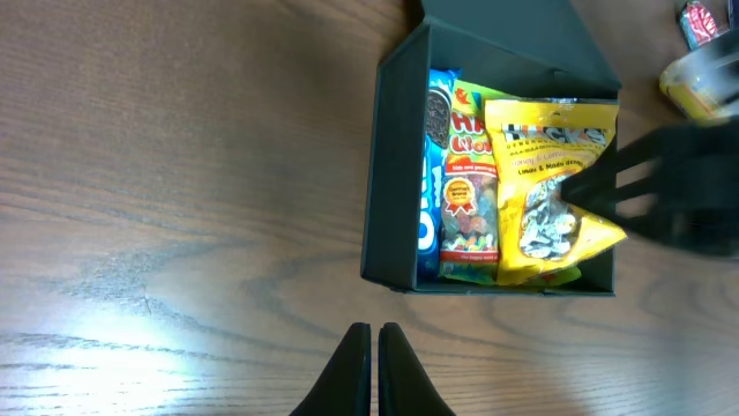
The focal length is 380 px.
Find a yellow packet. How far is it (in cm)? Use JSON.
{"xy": [552, 136], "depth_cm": 31.6}
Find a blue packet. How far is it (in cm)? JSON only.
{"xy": [442, 79], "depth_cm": 29.4}
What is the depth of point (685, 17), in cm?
49.4
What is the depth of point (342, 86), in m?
0.311
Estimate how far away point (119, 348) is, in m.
0.240
